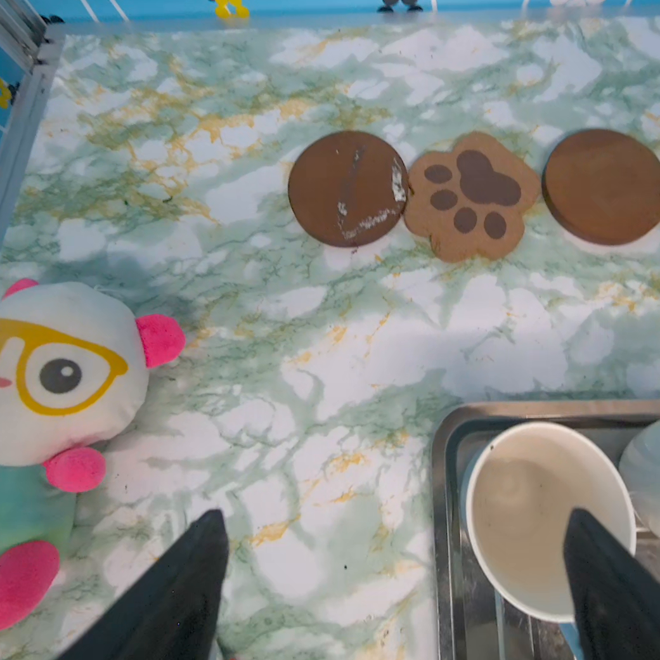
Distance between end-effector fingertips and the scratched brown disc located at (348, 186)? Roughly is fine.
~13 in
